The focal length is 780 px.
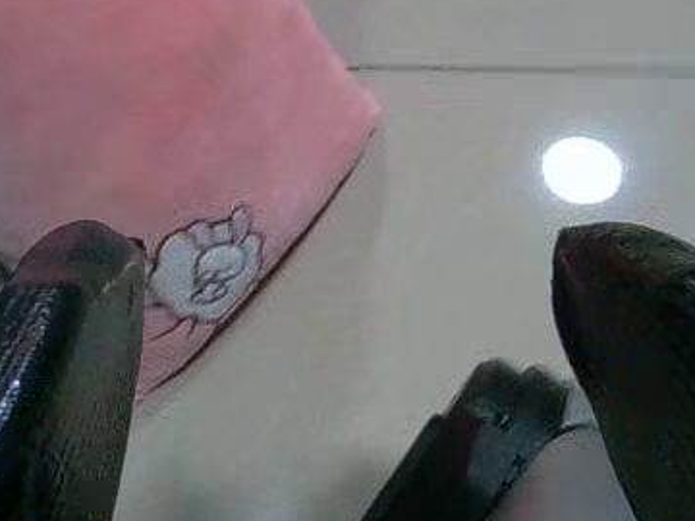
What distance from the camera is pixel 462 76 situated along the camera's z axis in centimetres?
56.7

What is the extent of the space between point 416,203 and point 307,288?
0.093 metres

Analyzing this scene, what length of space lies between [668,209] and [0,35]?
1.410 ft

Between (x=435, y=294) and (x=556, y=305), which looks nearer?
(x=556, y=305)

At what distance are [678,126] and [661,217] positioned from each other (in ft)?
0.249

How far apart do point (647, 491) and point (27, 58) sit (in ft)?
0.942

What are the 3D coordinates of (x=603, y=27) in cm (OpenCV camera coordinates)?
(19.2, -17.6, 59.2)

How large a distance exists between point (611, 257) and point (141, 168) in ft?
0.989

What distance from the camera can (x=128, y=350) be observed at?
89 mm

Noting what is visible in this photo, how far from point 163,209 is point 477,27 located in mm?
314

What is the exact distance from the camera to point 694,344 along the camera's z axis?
0.072m

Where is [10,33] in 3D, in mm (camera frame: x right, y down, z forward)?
(-131, -88, 292)

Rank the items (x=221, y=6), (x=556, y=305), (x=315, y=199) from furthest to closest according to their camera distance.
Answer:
(x=315, y=199)
(x=221, y=6)
(x=556, y=305)

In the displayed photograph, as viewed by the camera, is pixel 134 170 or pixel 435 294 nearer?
pixel 134 170

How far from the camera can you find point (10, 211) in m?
0.345

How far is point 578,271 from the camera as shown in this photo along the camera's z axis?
0.098 m

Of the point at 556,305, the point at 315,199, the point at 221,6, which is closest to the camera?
the point at 556,305

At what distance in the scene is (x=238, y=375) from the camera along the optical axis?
0.487 m

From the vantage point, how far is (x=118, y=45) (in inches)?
12.62

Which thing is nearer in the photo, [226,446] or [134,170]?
[134,170]

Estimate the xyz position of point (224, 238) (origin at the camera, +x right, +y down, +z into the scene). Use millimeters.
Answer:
(-66, -12, 422)

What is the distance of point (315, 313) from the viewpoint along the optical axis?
0.501 m

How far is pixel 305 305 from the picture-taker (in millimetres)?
502
